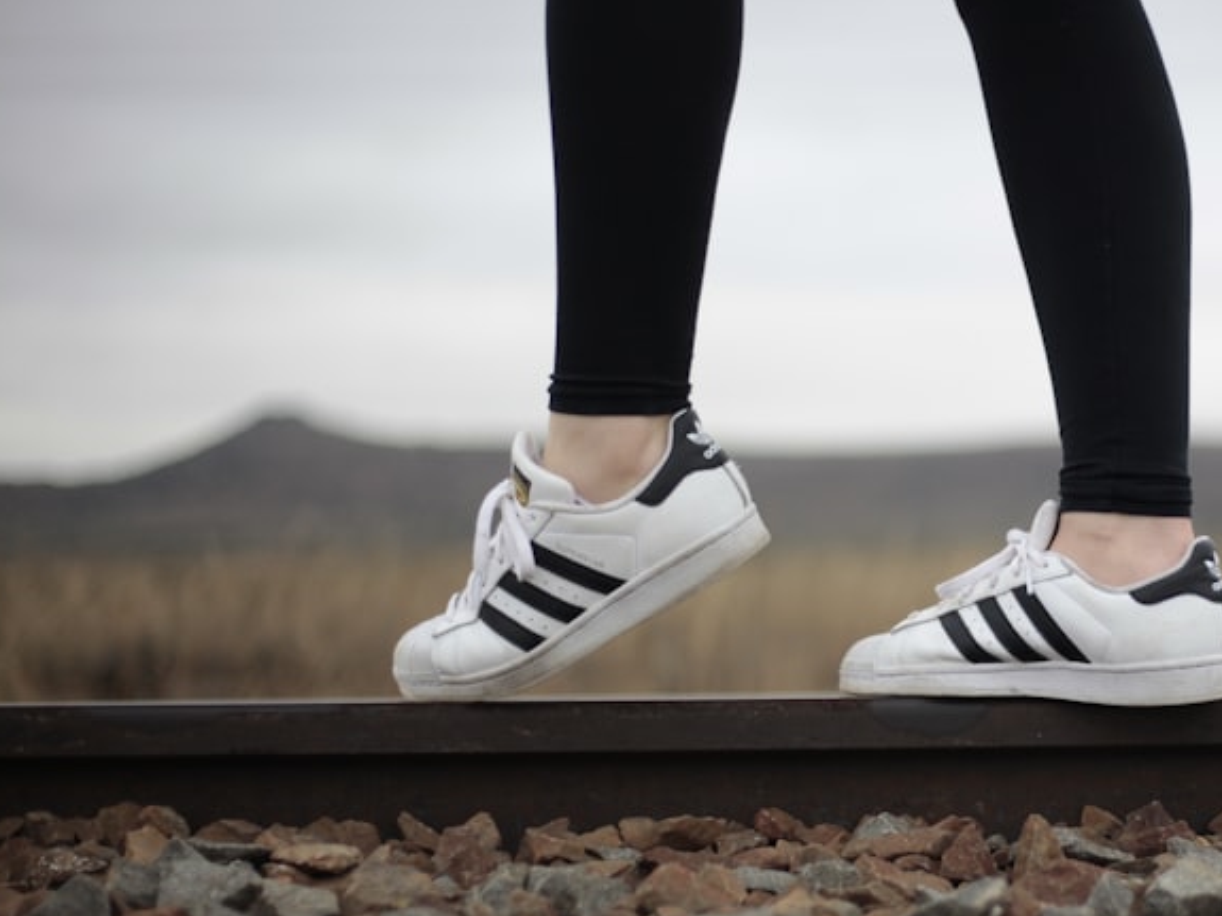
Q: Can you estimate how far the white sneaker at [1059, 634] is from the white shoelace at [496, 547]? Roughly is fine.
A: 0.4 meters
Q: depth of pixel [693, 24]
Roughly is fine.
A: 1.9 meters
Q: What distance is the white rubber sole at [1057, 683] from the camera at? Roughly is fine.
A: 1.9 meters
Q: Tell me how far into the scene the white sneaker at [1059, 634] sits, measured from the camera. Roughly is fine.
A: 1.9 meters
